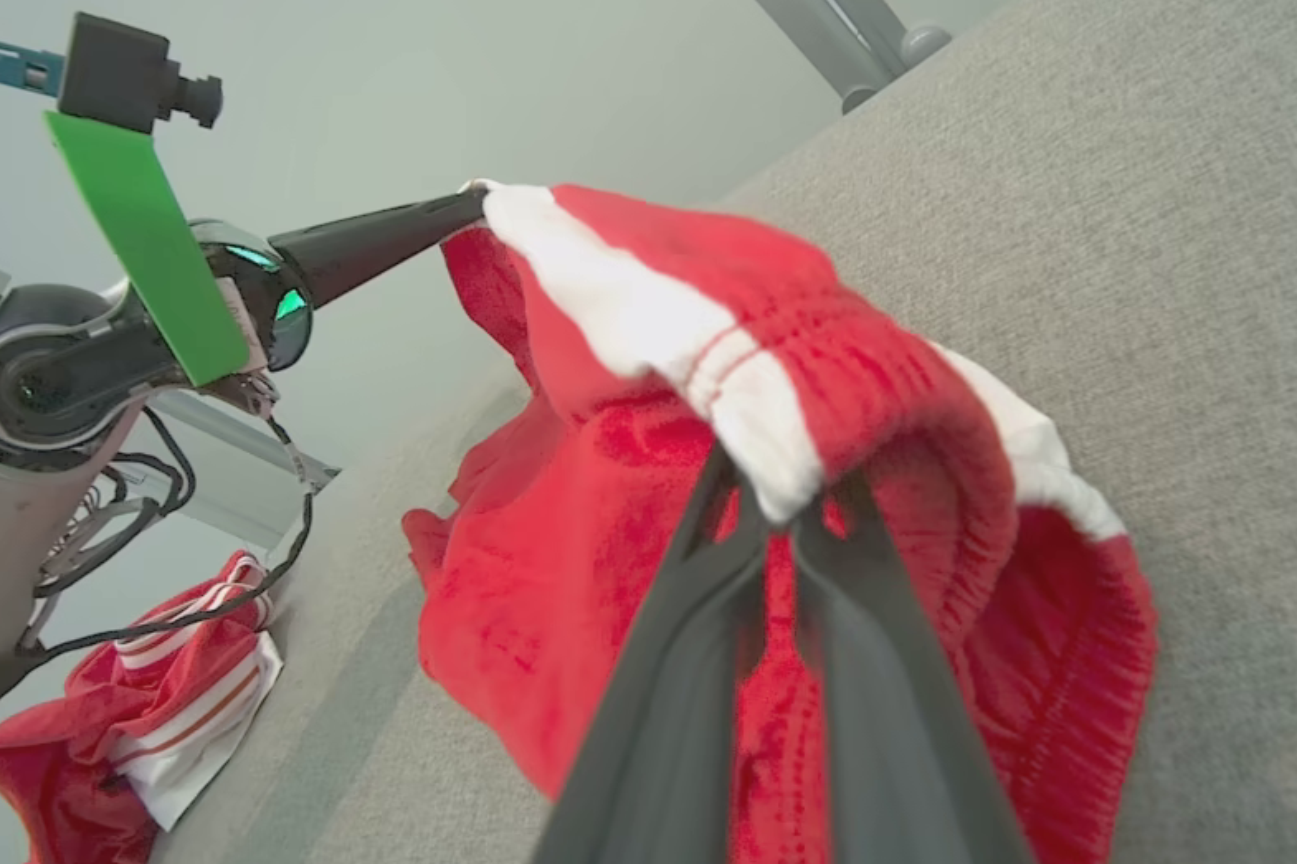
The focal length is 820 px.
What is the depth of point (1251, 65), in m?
0.187
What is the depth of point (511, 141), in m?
0.654
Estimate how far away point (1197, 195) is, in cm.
17.7
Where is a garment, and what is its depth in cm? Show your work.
Location: (101, 759)
Edge pixels: (25, 711), (178, 815)
Apparent span = √((178 - 25)² + (815 - 711)²) = 185 px
Physical span ≈ 9.2 cm
Distance from the camera = focal length × physical span / apparent span = 820 × 9.2 / 185 = 40.8 cm
